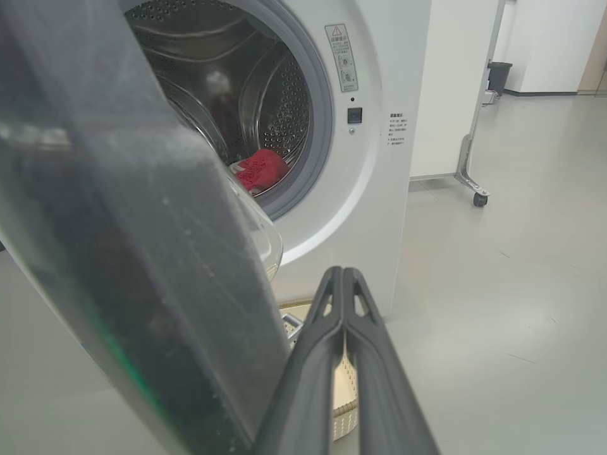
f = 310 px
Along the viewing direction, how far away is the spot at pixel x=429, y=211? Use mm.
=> The spot at pixel x=429, y=211 sits about 1065 millimetres away.
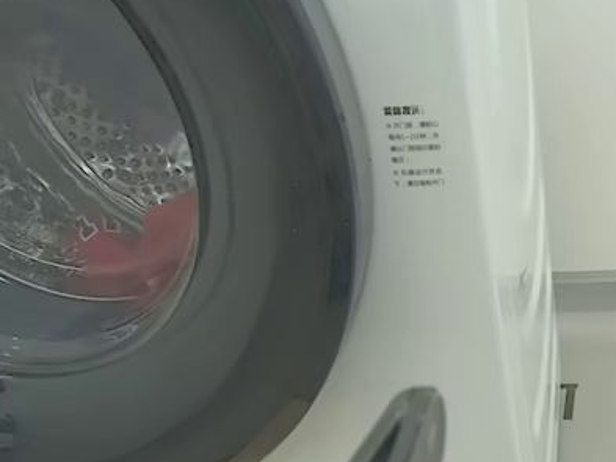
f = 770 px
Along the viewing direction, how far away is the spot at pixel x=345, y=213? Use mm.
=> The spot at pixel x=345, y=213 sits about 409 millimetres away.
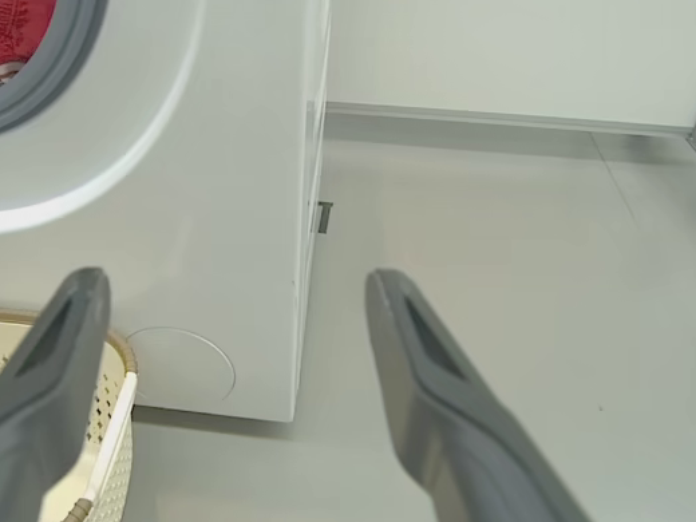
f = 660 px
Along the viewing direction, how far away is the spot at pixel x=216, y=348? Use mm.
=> The spot at pixel x=216, y=348 sits about 547 millimetres away.
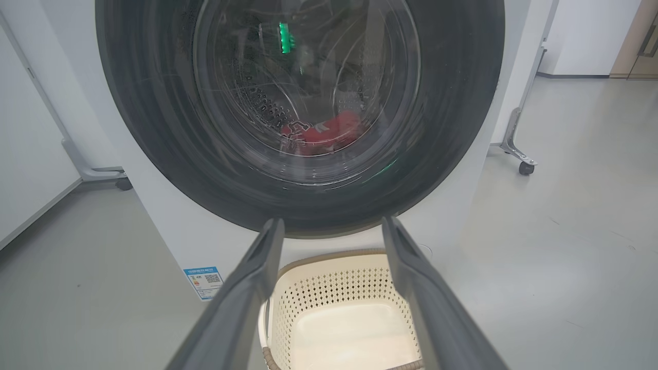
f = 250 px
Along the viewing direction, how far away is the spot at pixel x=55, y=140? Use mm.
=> The spot at pixel x=55, y=140 sits about 851 millimetres away.
